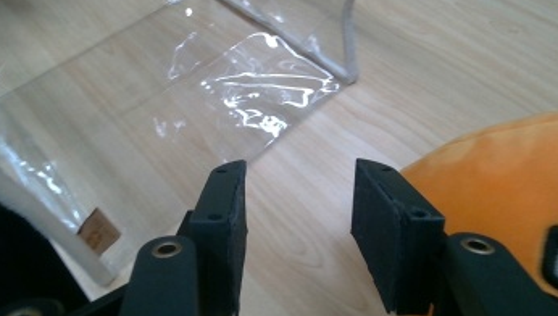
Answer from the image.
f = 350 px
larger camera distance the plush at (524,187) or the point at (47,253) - The point at (47,253).
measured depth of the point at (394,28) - 34 centimeters.
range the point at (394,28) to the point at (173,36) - 21 centimeters.
